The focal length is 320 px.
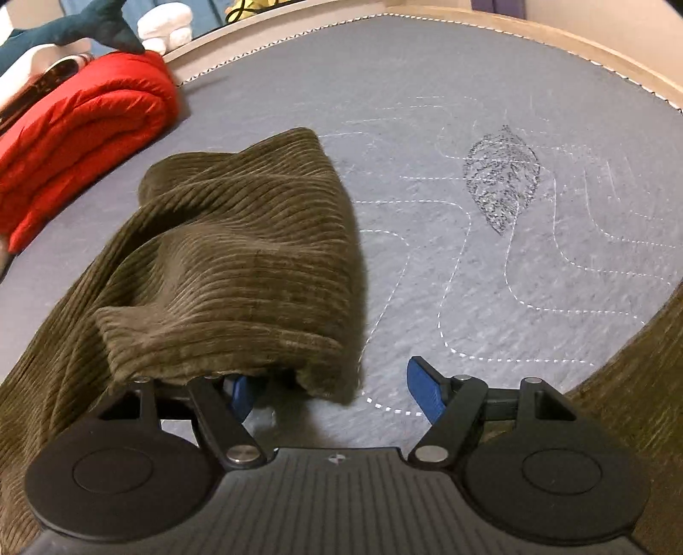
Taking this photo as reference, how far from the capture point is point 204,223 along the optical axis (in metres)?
0.182

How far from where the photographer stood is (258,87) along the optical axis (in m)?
0.573

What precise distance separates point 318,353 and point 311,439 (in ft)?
0.226

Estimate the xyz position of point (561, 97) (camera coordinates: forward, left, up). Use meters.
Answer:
(0.322, -0.325, 0.277)

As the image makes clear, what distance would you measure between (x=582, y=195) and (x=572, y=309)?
0.126 m

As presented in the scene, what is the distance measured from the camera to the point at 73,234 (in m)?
0.425

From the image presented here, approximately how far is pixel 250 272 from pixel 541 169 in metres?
0.275

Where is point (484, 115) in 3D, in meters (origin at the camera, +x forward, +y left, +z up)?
(0.318, -0.175, 0.208)

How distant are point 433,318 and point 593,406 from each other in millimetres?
111

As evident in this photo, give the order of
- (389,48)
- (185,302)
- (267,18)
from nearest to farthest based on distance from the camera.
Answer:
1. (185,302)
2. (389,48)
3. (267,18)

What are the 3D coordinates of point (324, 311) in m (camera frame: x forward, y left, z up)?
(0.141, 0.007, -0.011)

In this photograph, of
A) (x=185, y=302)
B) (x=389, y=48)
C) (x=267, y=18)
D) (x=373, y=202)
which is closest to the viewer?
(x=185, y=302)

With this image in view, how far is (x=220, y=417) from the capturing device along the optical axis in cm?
7.0

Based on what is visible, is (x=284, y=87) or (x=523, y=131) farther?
(x=284, y=87)

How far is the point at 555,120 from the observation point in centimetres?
29.0

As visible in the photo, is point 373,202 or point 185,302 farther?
point 373,202

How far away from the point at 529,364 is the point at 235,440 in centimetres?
16.2

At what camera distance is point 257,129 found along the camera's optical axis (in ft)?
1.382

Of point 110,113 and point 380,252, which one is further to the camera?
point 110,113

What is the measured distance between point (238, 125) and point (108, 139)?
0.350 m

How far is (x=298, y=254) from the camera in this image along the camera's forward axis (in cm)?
15.1

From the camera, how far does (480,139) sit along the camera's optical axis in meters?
0.289

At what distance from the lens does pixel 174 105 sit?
1.804 feet
